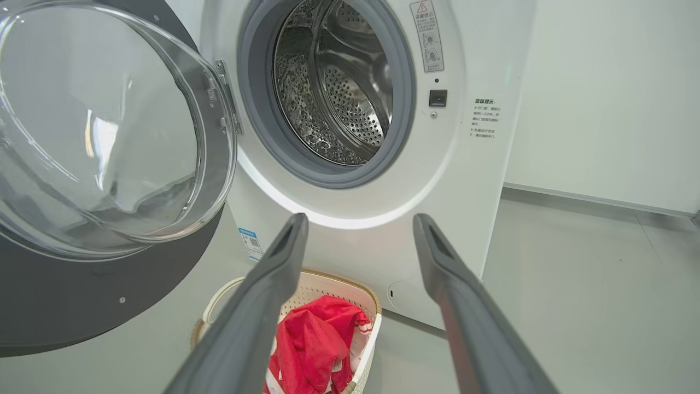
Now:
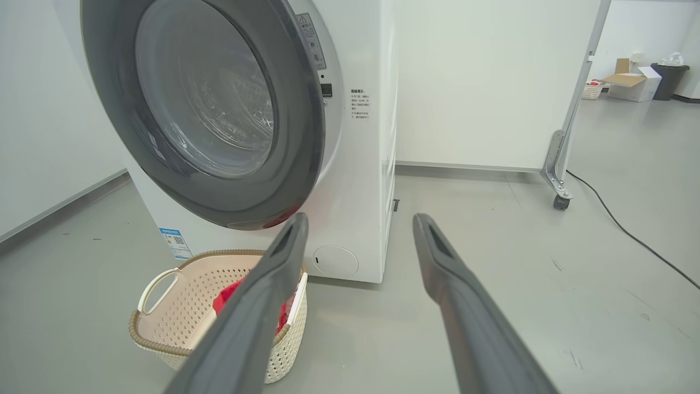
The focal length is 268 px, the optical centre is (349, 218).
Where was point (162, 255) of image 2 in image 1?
[238, 255]
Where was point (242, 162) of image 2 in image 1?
[325, 174]
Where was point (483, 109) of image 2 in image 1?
[621, 128]
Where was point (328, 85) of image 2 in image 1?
[442, 92]
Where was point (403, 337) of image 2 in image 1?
out of view
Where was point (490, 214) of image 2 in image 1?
[615, 264]
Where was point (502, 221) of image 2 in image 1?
[633, 277]
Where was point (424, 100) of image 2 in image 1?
[541, 112]
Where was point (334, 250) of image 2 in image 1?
[413, 287]
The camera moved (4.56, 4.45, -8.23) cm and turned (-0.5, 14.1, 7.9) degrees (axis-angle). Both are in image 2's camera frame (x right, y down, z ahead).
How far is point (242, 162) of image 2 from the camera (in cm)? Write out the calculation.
In image 1: (325, 174)
Lens distortion: small
Without the rotation = (325, 174) rotated by (0.5, -14.1, -7.9) degrees = (249, 178)
Parallax in y = 178 - 162 = 16 px
Pixels from centre = 178 - 218 = -40 px
Depth = (focal length * move down - pixels from centre * move ahead) / parallax = (268 * 4.45 - (-40) * (-8.23)) / 16 = (1192.6 - 329.2) / 16 = 863.4 / 16 = 54.0 cm
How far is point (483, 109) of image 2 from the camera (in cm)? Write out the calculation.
In image 1: (621, 128)
Lens distortion: too large to triangulate
Depth by eye ≈ 95.1 cm
